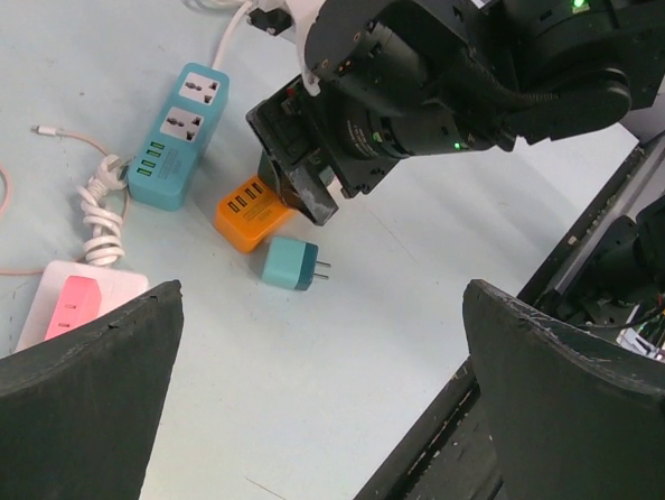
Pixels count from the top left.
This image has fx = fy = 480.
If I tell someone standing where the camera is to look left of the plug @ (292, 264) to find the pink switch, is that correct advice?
Yes
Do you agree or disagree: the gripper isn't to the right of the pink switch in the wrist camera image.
Disagree
